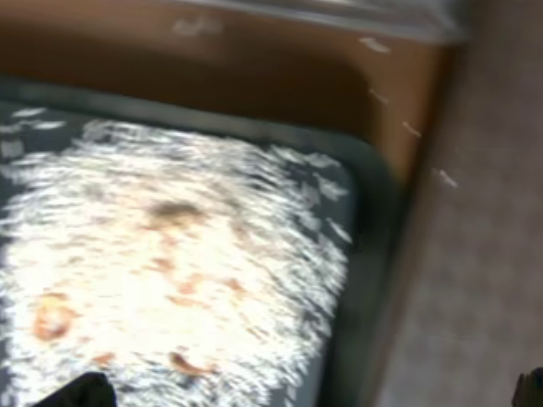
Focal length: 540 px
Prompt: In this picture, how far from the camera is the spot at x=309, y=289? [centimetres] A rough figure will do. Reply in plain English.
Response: The estimated depth of the spot at x=309, y=289 from the camera is 23 centimetres.

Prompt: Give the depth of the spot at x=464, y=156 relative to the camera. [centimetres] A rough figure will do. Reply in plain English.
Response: Looking through the camera, the spot at x=464, y=156 is about 23 centimetres away.

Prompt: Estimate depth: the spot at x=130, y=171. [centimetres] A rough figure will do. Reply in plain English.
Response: The depth of the spot at x=130, y=171 is 22 centimetres.

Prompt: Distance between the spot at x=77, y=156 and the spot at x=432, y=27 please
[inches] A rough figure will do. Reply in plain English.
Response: Straight-line distance, the spot at x=77, y=156 to the spot at x=432, y=27: 6 inches.

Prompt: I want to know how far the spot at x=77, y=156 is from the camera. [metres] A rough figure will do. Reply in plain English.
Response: From where the picture was taken, the spot at x=77, y=156 is about 0.22 metres away.

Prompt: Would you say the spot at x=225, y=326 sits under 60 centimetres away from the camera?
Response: yes

